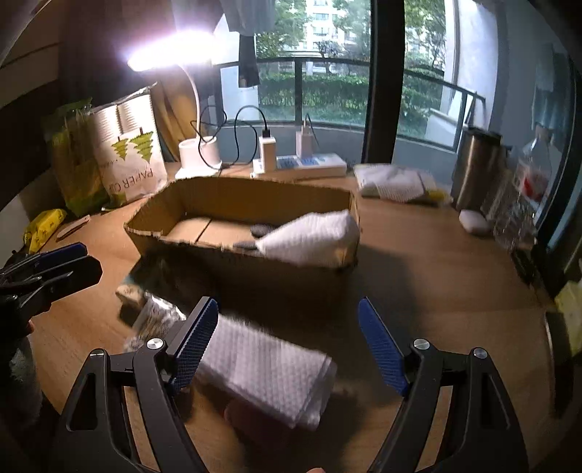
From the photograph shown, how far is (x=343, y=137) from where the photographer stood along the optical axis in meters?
0.575

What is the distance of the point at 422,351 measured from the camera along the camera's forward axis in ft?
0.208

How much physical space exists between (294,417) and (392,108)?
57.7cm

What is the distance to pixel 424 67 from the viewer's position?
1.196m

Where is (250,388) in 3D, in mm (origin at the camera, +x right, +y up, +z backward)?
(-23, -93, -115)

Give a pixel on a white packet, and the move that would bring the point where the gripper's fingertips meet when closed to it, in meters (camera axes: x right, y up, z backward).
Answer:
(397, 181), offset (0.198, 0.138, -0.233)

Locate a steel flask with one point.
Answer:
(477, 170)

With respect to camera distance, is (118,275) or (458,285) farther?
(118,275)

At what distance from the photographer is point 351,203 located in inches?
9.98

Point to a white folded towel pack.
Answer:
[269, 374]

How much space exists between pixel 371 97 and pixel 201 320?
1.882 ft

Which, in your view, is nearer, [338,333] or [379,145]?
[338,333]

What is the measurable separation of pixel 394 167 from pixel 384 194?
0.079 m

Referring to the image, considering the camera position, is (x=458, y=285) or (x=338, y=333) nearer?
(x=338, y=333)

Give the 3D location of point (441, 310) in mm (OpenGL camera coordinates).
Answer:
(172, -81, -198)

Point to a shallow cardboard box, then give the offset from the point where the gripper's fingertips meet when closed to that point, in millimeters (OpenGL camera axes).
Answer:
(203, 250), offset (-75, 25, -59)

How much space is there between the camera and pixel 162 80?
36.2cm

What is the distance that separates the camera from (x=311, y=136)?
43.1 centimetres

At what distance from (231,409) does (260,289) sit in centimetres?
11.9

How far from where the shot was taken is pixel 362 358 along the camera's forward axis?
17.2cm

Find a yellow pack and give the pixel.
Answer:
(43, 226)

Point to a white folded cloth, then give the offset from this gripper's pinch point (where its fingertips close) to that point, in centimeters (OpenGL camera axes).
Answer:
(312, 238), offset (1.8, 3.6, -4.4)

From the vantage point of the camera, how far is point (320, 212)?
0.282 meters
